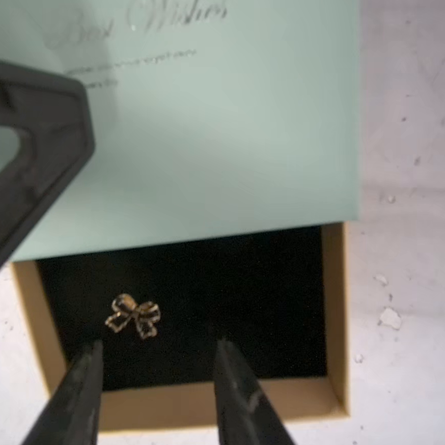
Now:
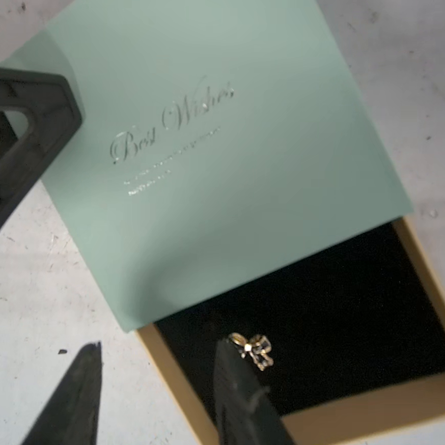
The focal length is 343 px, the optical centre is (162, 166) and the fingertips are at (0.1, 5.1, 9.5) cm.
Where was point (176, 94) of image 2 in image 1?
out of view
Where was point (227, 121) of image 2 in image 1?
[206, 46]
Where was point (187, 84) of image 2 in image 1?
out of view
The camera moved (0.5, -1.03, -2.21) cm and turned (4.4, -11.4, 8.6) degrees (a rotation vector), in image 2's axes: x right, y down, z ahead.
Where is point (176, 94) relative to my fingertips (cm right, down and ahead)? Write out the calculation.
Same point in image 1: out of view, so can't triangulate
Depth ~ 9.8 cm
Right of the camera ~ 0.4 cm
Down from the camera ~ -1.9 cm
From the fingertips = (right, down, depth) - fingertips = (0.4, -1.9, 9.8) - (0.1, 5.1, 9.5) = (0.3, -7.0, 0.3) cm
Between the fingers? no
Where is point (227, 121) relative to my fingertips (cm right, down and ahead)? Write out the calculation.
Same point in image 1: (206, 46)
Lens distortion: small
Without the rotation = (206, 46) rotated by (-4.4, 11.4, -8.6) degrees = (259, 60)
Disparity in y = 60 - 121 = -61 px
Pixels from centre = 60 - 166 = -106 px
Depth = (focal length * move down - pixels from centre * move ahead) / disparity = (343 * (-1.03) - (-106) * (-2.21)) / (-61) = (-353.29 - 234.26) / (-61) = -587.55 / (-61) = 9.6 cm
Right of the camera = (x - centre x) * depth / focal length = (227 - 162) * 9.6 / 343 = 1.8 cm
Down from the camera = (y - centre y) * depth / focal length = (121 - 166) * 9.6 / 343 = -1.3 cm
From the fingertips = (right, down, depth) - fingertips = (1.8, -1.3, 9.6) - (0.1, 5.1, 9.5) = (1.7, -6.4, 0.1) cm
Between the fingers? no
